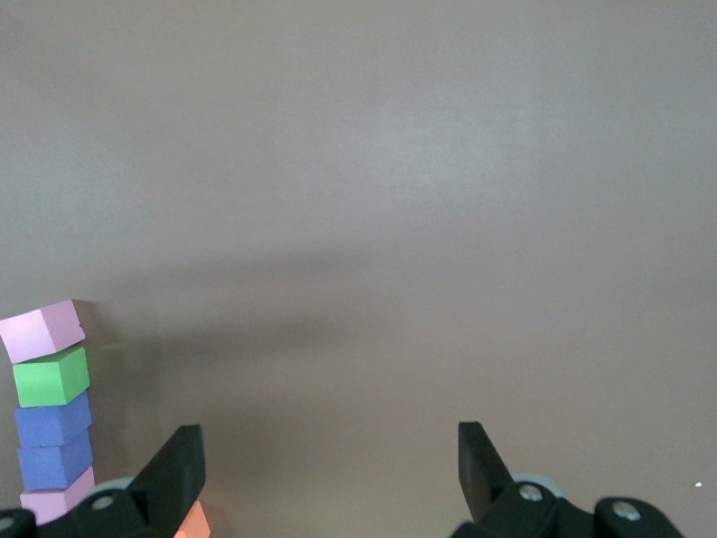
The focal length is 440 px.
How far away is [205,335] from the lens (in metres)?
0.62

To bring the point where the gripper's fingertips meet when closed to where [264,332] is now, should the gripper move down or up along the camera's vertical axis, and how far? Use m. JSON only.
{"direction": "down", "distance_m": 0.027}

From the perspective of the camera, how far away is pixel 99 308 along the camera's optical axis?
612 millimetres

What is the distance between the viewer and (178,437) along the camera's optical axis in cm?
15.3

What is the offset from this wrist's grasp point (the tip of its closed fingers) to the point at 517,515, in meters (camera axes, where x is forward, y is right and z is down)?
(-0.066, 0.046, -0.004)

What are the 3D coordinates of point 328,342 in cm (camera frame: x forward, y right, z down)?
(61.6, -4.6, 10.2)

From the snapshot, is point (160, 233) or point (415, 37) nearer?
point (415, 37)

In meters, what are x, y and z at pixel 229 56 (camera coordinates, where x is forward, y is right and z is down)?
(0.555, -0.170, -0.276)

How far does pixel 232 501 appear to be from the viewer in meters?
0.66

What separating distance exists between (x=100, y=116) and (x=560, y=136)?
609 millimetres

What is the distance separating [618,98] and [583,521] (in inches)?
23.85

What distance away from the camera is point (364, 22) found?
0.55m

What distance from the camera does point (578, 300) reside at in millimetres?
601

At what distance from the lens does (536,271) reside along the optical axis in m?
0.59

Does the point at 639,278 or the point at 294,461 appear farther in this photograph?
the point at 294,461

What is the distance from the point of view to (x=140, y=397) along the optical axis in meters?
0.63

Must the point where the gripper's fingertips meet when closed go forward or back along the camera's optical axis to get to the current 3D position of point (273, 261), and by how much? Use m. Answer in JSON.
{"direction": "forward", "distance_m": 0.434}

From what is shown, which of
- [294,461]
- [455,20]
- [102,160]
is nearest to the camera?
[455,20]

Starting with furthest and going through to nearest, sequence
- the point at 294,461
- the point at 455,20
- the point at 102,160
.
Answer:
the point at 294,461, the point at 102,160, the point at 455,20

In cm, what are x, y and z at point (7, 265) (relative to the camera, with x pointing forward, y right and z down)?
(60.2, -49.7, -0.8)

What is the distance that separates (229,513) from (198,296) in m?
0.34

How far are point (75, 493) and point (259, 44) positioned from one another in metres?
0.67

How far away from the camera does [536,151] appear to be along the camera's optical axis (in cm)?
57.0

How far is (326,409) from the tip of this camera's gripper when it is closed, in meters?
0.49

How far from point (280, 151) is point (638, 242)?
0.50 metres

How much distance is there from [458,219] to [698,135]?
1.080 ft

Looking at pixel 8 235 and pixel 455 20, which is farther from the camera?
pixel 8 235
